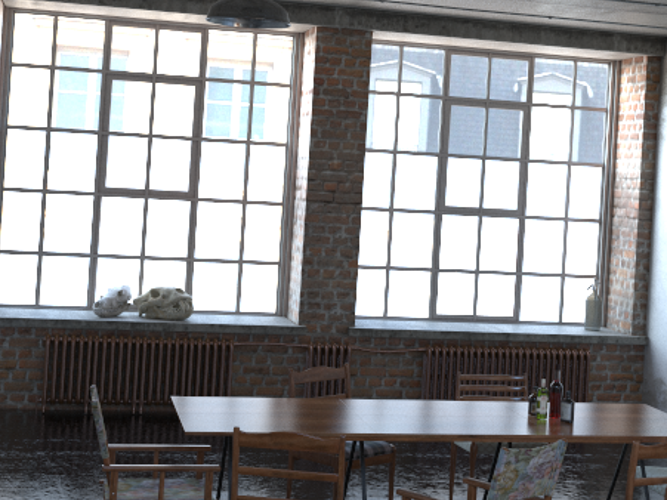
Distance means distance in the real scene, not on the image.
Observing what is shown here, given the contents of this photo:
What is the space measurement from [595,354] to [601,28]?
10.8 ft

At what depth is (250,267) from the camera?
43.7 ft

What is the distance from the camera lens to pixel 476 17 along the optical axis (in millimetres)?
12513

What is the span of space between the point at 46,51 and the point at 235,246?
8.72 ft

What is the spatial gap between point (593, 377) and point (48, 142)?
19.3 feet

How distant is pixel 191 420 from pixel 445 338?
5.82 m

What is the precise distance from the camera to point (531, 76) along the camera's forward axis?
13.7 metres

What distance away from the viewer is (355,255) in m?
12.7

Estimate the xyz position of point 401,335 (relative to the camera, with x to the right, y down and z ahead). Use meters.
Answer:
(0.66, 0.82, 12.78)

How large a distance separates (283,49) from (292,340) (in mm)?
2950

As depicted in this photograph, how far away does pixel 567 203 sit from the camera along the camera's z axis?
13.9 meters

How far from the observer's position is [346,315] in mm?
12757

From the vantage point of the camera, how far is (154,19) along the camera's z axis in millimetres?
12912

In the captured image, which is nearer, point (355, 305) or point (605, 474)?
point (605, 474)

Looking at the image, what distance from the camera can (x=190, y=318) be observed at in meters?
12.7

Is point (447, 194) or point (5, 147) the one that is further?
point (447, 194)

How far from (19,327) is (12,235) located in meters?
1.11

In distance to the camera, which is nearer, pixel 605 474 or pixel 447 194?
pixel 605 474

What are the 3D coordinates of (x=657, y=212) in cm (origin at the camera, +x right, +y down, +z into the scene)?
(329, -38, 1318)

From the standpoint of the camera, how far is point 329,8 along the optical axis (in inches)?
489

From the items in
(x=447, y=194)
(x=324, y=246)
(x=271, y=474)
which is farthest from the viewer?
(x=447, y=194)

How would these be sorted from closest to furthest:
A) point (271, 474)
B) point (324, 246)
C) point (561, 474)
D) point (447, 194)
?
point (271, 474), point (561, 474), point (324, 246), point (447, 194)

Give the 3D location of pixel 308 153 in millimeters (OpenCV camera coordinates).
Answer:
(-240, -932, 12604)
